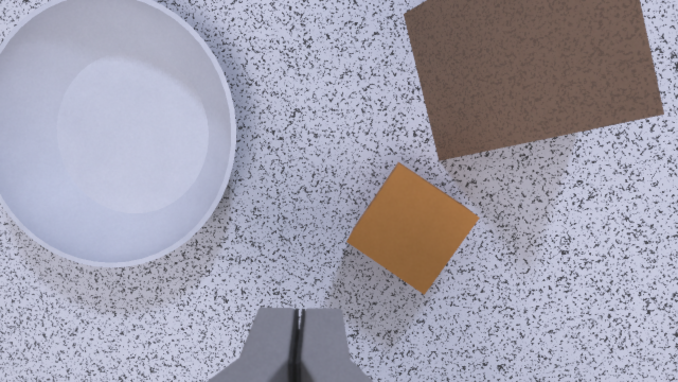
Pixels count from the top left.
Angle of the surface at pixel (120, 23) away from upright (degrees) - 44 deg
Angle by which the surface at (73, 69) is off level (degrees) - 38 deg
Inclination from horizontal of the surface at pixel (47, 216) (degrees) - 52 deg
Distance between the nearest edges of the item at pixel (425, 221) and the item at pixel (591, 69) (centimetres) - 1.0 cm
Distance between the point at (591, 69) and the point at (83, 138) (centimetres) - 21.9 cm
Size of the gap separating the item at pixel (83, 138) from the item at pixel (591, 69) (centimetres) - 8.3 cm
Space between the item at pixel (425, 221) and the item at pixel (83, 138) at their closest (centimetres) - 5.5 cm
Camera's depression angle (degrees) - 82 deg
